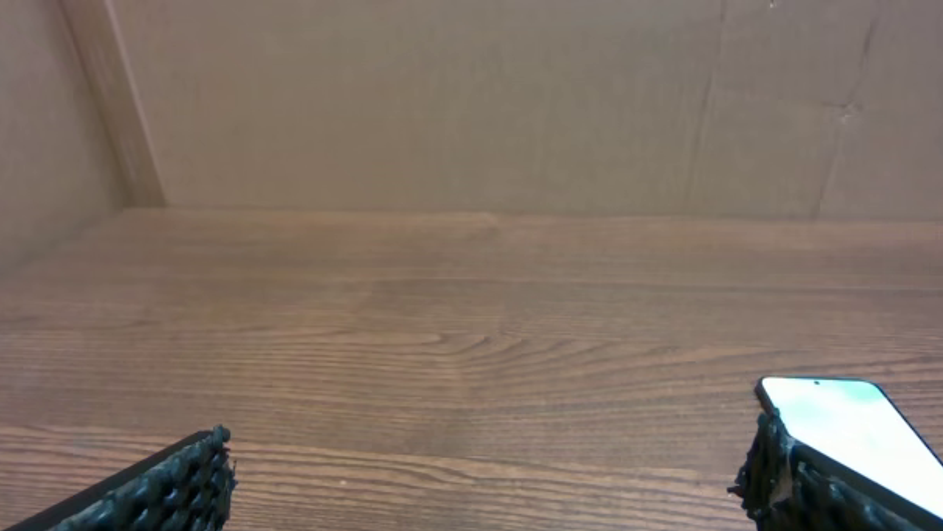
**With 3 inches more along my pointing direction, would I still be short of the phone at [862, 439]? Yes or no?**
yes

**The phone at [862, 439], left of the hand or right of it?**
right

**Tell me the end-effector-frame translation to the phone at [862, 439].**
9.1 inches to the right / 5.6 inches down / 6.1 inches forward

